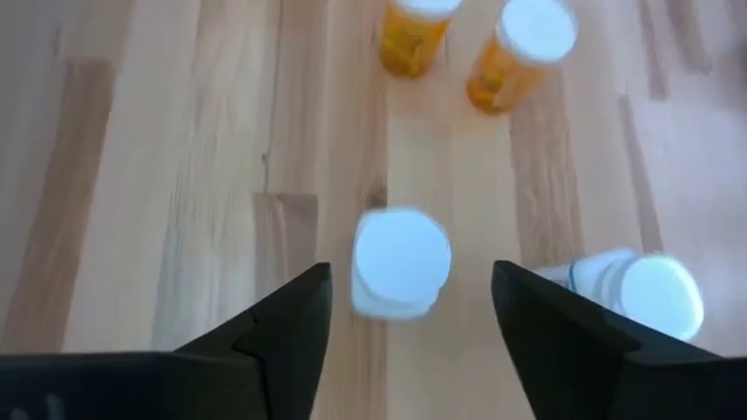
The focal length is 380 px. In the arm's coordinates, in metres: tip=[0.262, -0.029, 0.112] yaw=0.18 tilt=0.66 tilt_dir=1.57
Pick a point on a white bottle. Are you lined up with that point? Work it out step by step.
White bottle: at (400, 246)
Spot straight below the gripper: (390, 292)
Gap right in the image ≈ 0.004 m
Gap up in the image ≈ 0.019 m
Image right, in the arm's axes = (cos(yaw), sin(yaw)) = (cos(0.18), sin(0.18)) = (0.984, 0.179)
Image up, in the arm's axes = (-sin(yaw), cos(yaw)) = (-0.179, 0.984)
Move = gap right · image right + gap up · image up = 0.004 · (0.984, 0.179) + 0.019 · (-0.179, 0.984) = (0.001, 0.019) m
New position = tip + move = (0.262, -0.029) + (0.001, 0.019) = (0.263, -0.010) m
Distance to move = √(0.001² + 0.019²) = 0.019 m
Lined up (within 0.02 m)? 0.019 < 0.02, so yes
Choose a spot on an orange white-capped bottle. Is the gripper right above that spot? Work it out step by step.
Orange white-capped bottle: at (530, 42)
Spot straight below the gripper: (390, 292)
Gap right in the image ≈ 0.082 m
Gap up in the image ≈ 0.138 m
Image right, in the arm's axes = (cos(yaw), sin(yaw)) = (cos(0.18), sin(0.18)) = (0.984, 0.179)
Image up, in the arm's axes = (-sin(yaw), cos(yaw)) = (-0.179, 0.984)
Move = gap right · image right + gap up · image up = 0.082 · (0.984, 0.179) + 0.138 · (-0.179, 0.984) = (0.056, 0.150) m
New position = tip + move = (0.262, -0.029) + (0.056, 0.150) = (0.318, 0.121) m
Distance to move = √(0.056² + 0.150²) = 0.160 m
Lined up (within 0.02 m)? 0.160 ≥ 0.02, so no
